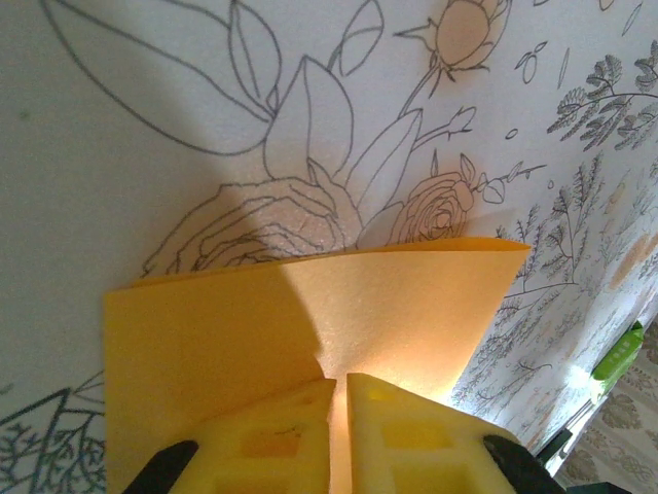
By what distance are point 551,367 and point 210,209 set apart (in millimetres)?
264

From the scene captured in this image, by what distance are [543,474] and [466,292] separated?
58 mm

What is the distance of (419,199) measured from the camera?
80 millimetres

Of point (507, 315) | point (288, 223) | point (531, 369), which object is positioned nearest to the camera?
point (288, 223)

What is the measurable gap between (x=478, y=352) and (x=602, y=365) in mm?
323

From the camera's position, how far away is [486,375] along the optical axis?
0.17 meters

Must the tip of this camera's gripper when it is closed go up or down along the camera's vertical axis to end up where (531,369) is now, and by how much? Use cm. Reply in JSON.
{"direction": "down", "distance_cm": 3.2}

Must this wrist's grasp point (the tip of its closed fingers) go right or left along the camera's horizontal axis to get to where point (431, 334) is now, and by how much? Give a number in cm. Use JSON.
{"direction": "right", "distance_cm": 2.5}

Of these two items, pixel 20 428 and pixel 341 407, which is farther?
pixel 341 407

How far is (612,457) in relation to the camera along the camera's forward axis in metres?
0.67

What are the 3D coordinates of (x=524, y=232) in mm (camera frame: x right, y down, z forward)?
(58, -5, 121)

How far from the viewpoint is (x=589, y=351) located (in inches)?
12.43

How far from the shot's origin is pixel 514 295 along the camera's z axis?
0.467ft

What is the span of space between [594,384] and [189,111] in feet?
1.50

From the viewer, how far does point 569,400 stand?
384 millimetres

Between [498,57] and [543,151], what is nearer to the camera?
[498,57]

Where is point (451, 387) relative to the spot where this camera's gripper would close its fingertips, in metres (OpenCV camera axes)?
(0.040, 0.015, 0.047)

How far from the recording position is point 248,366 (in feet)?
0.23

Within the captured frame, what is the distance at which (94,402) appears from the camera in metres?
0.06

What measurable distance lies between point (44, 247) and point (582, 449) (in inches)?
34.79

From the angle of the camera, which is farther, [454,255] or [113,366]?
[454,255]

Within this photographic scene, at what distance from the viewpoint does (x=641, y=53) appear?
11.1cm

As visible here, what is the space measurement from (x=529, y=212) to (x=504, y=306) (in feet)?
0.13

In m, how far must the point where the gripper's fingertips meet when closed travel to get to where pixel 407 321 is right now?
0.02

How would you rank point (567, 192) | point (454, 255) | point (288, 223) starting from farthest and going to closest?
point (567, 192), point (454, 255), point (288, 223)

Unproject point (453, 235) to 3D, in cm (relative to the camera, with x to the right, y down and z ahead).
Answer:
(2.9, -0.3, 9.5)

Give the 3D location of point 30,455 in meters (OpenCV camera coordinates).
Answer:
(-0.041, 0.028, 0.053)
